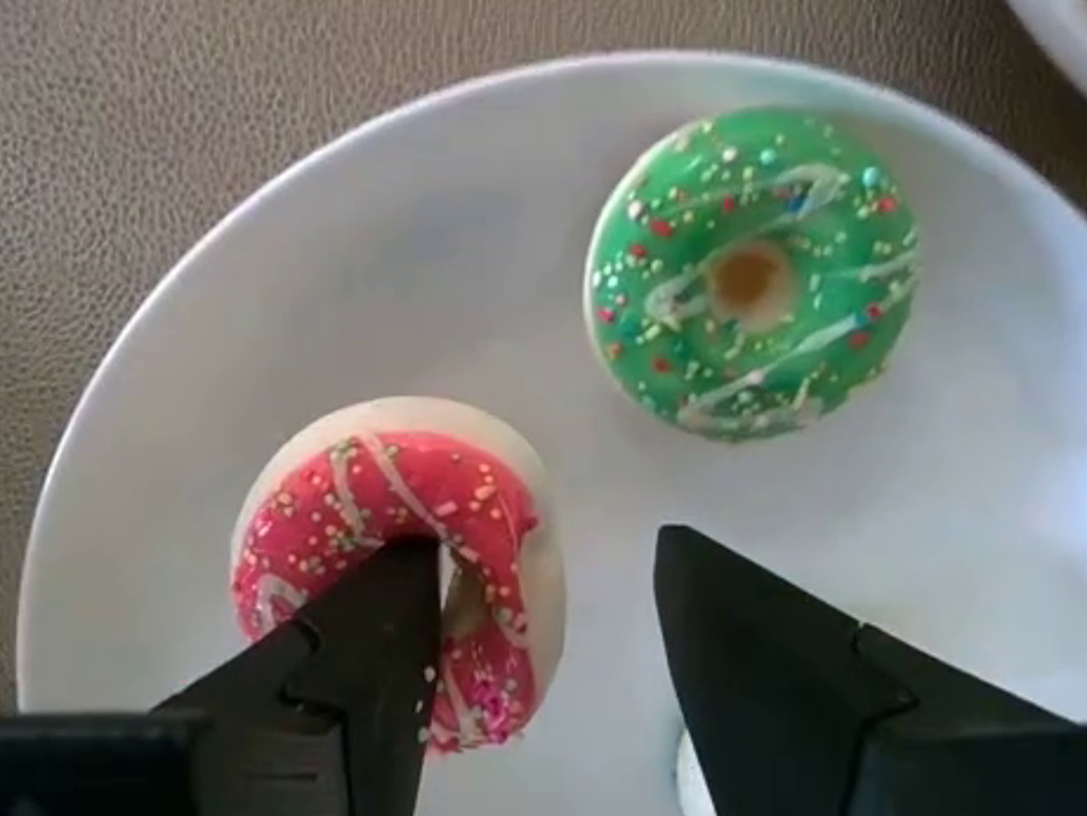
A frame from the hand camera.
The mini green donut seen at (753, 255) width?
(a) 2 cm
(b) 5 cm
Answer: b
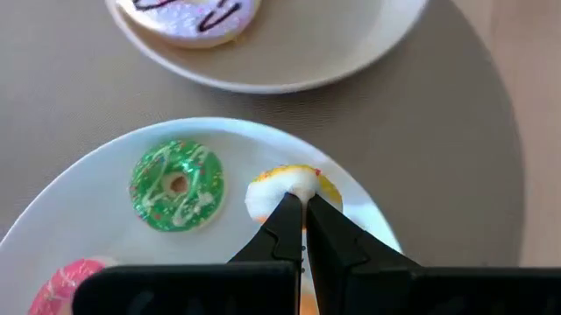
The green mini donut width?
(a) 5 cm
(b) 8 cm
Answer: a
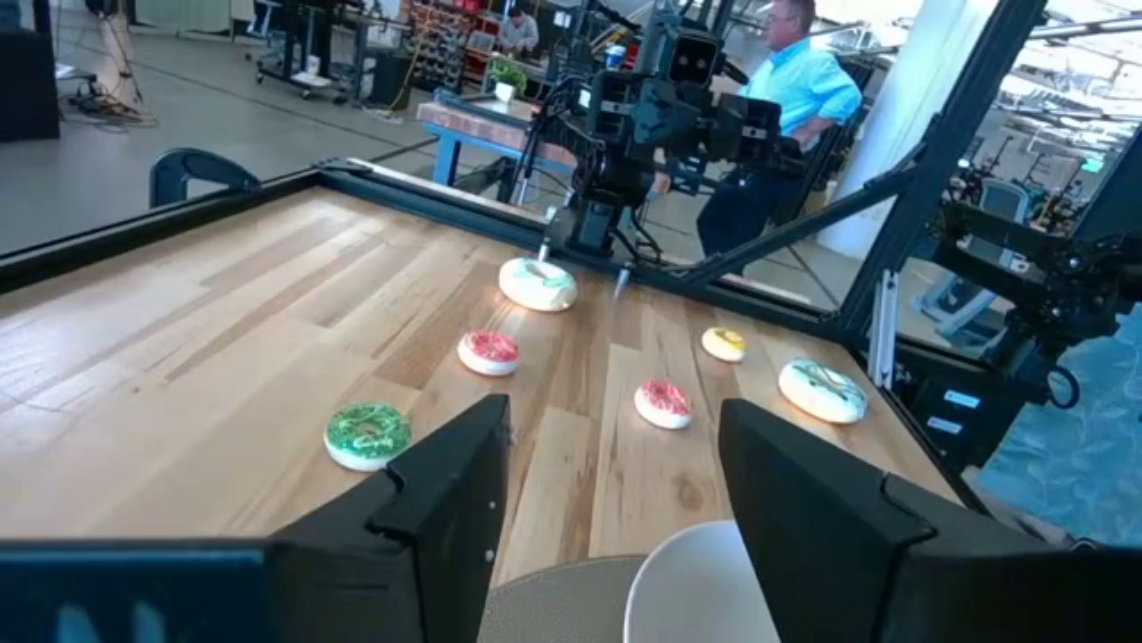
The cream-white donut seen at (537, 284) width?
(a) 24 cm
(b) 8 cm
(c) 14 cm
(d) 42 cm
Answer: b
